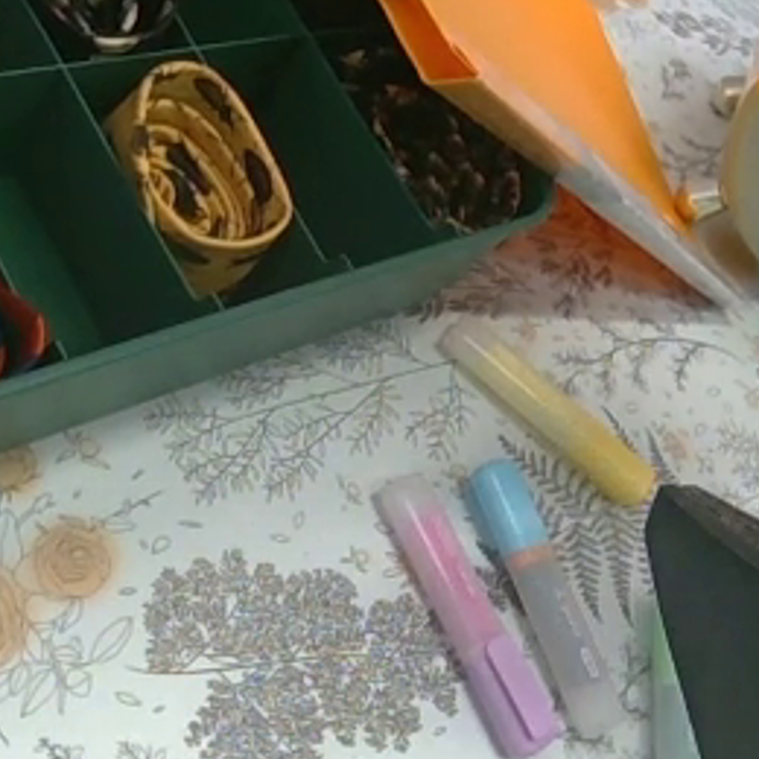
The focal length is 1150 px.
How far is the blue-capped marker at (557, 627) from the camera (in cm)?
46.2
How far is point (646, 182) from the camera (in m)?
0.61
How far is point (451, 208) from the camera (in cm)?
50.6
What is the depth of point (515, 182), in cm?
48.5
